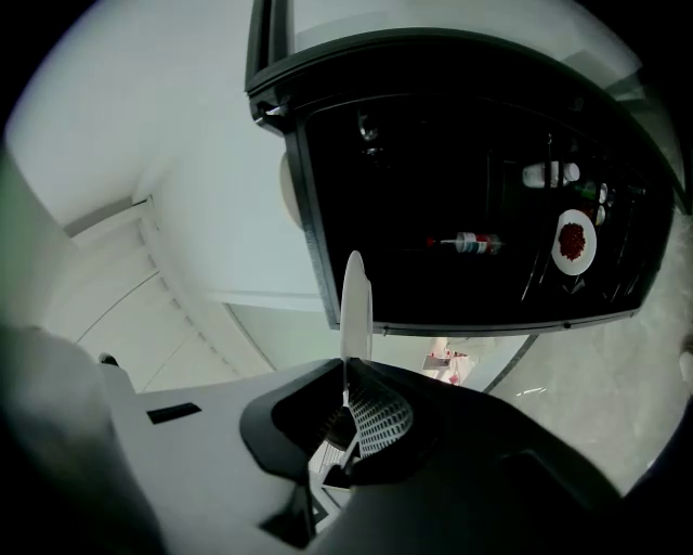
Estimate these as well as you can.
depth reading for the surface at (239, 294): 95.9 cm
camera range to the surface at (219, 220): 68.3 cm
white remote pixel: no white remote in view
